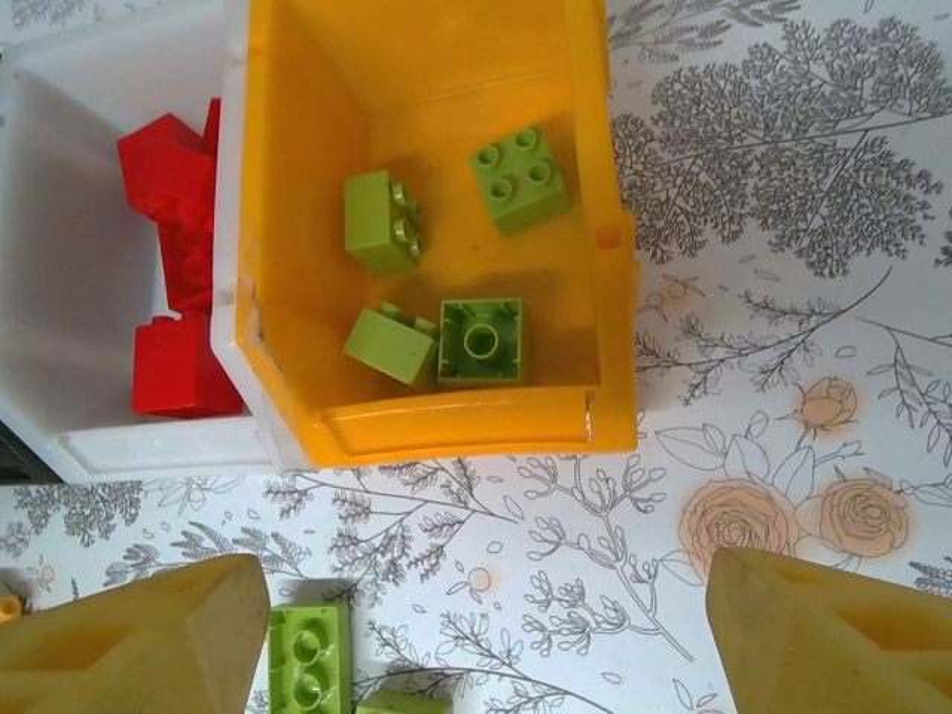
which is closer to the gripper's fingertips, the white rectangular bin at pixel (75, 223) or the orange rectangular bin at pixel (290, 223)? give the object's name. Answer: the orange rectangular bin
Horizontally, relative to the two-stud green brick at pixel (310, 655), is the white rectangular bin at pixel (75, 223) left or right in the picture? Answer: left
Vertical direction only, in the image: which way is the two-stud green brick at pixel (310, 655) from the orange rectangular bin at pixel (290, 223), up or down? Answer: down
